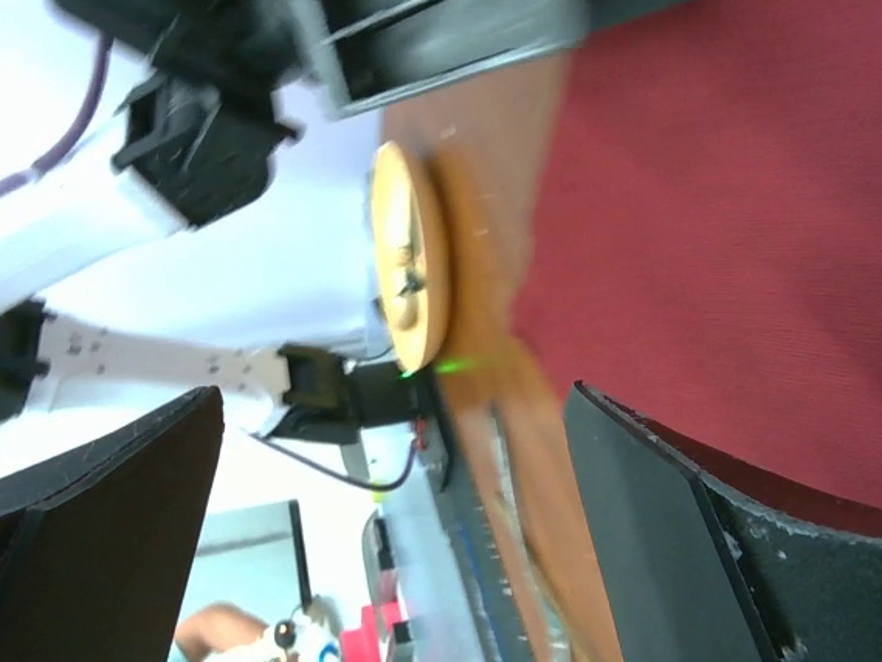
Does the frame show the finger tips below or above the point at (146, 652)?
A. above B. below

A

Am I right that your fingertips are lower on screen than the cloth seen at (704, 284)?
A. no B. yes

B

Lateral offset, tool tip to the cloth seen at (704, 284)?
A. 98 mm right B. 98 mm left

A

